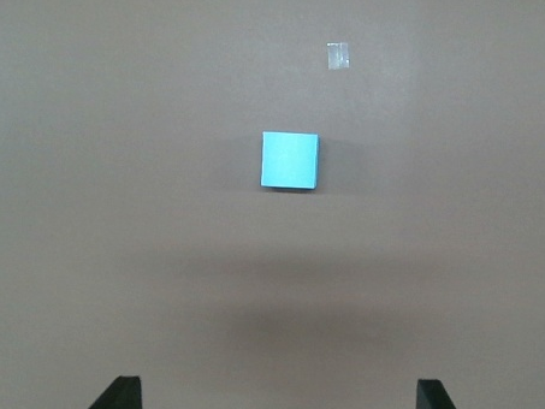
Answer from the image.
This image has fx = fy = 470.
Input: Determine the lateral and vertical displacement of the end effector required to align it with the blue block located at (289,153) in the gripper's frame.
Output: Go 1.3 centimetres to the left and 9.6 centimetres up.
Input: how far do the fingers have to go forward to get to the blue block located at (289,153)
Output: The blue block located at (289,153): 35.5 centimetres.
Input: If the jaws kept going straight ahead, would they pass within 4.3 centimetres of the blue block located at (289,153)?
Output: no
